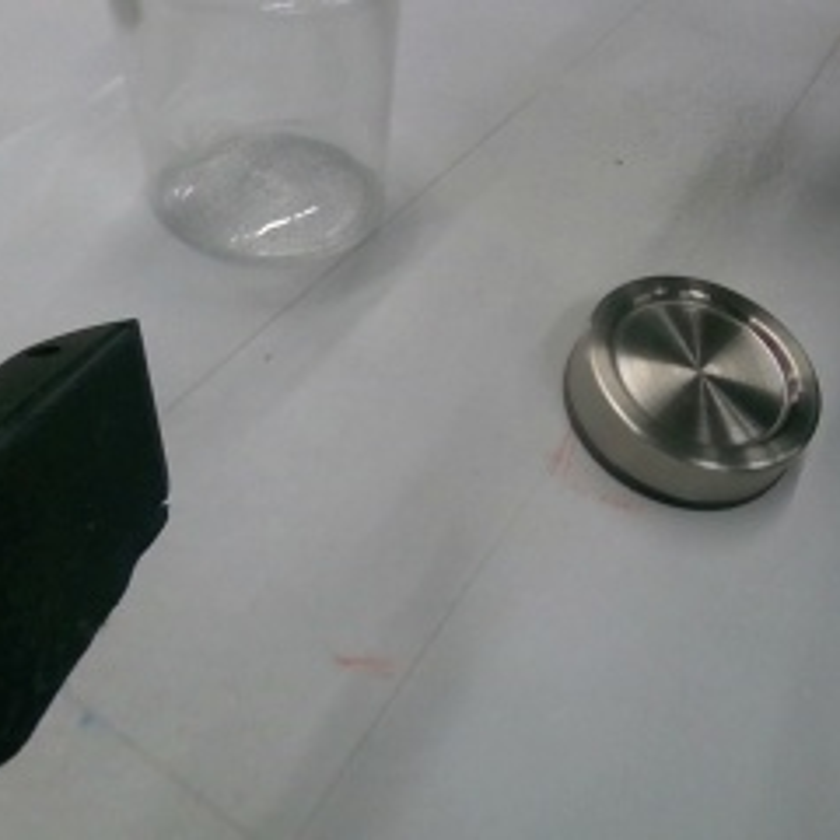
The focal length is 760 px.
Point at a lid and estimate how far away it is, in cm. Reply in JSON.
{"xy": [694, 383], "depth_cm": 21.7}
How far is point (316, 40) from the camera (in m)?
0.194
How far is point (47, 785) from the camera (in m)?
0.148
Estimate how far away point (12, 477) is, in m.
0.064
